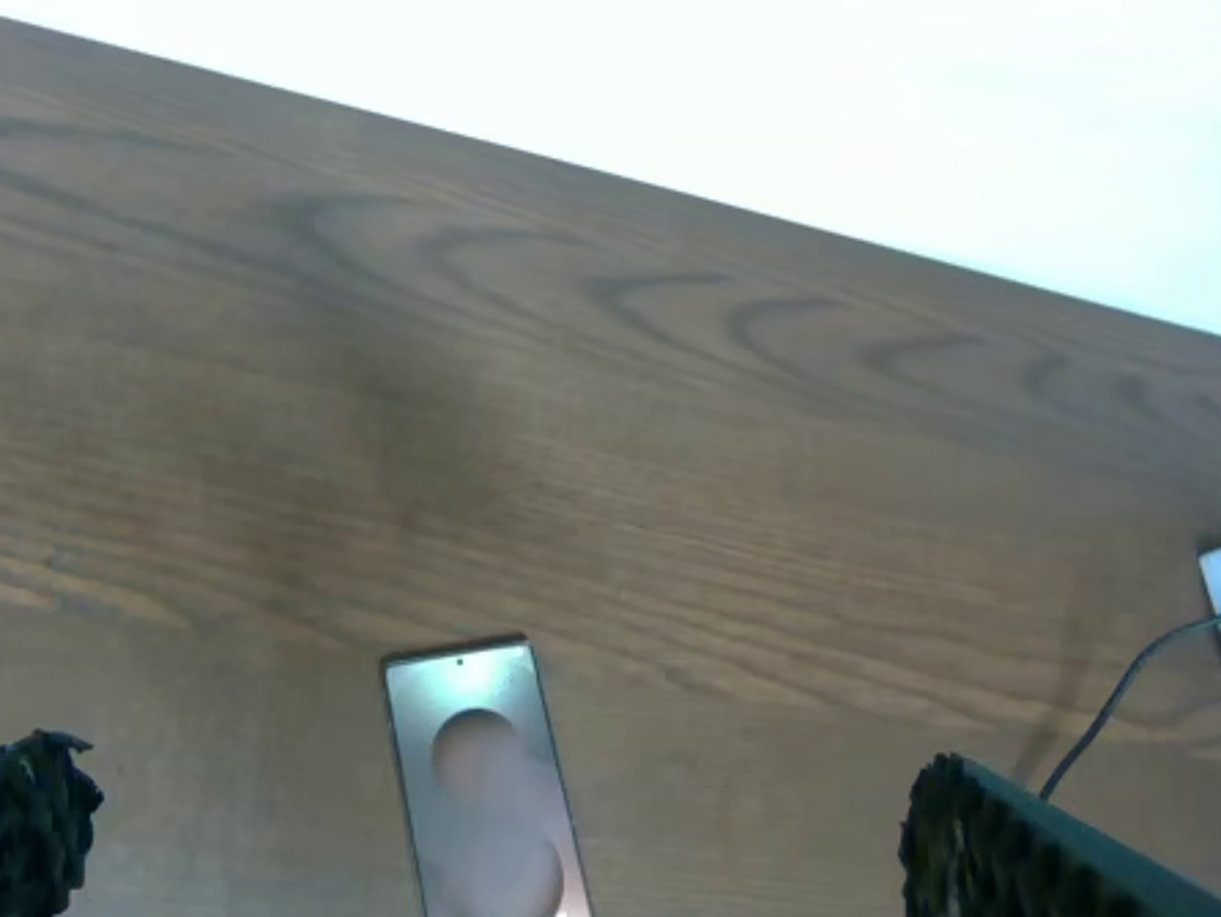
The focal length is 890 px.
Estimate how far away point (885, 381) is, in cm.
60.0
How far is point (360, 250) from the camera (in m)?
0.528
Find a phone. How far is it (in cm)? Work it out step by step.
Location: (474, 751)
Opposite edges: (411, 834), (567, 807)
Apparent size = √((567 − 411)² + (834 − 807)²) = 158 px
Actual size ≈ 7.6 cm
Depth = focal length × actual size / apparent size = 890 × 7.6 / 158 = 42.8 cm
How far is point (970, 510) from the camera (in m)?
0.573
